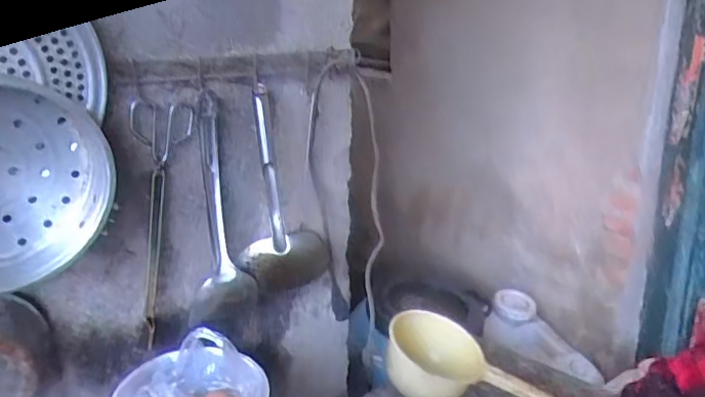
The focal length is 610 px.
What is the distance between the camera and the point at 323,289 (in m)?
0.999

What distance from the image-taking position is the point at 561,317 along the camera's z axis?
1795 millimetres

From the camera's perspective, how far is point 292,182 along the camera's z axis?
91.2 cm

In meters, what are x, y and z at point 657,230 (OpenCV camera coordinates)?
(0.778, 0.082, 1.552)

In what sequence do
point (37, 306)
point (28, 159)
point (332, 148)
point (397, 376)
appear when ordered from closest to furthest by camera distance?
point (28, 159)
point (37, 306)
point (332, 148)
point (397, 376)

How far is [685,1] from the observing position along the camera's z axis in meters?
1.285

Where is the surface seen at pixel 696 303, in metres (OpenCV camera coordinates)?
(0.858, 0.262, 1.519)

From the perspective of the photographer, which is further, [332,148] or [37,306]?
[332,148]

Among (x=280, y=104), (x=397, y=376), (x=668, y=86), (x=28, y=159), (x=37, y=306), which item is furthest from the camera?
(x=668, y=86)

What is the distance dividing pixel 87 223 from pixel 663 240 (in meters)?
1.386

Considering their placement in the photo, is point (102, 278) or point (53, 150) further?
point (102, 278)

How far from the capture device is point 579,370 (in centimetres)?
146.3

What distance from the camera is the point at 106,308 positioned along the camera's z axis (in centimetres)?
81.1

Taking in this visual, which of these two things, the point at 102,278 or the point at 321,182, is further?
the point at 321,182

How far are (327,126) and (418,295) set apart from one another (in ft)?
2.429

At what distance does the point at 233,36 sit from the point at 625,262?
1.257 m

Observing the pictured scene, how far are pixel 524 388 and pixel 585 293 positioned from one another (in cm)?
80.0

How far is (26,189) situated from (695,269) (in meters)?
1.475

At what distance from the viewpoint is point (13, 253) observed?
2.283 ft

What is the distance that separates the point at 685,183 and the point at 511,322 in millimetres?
544

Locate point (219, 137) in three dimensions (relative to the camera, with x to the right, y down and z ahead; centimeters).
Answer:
(-18.1, -8.3, 83.1)

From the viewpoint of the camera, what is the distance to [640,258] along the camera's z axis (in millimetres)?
1582

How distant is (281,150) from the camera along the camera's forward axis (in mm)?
882
